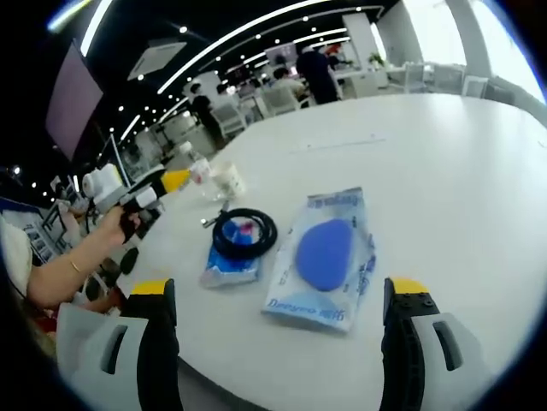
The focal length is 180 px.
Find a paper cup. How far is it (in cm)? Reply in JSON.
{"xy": [225, 175], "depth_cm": 41.0}
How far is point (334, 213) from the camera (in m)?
0.280
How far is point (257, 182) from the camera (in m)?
0.472
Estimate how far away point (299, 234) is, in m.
0.277
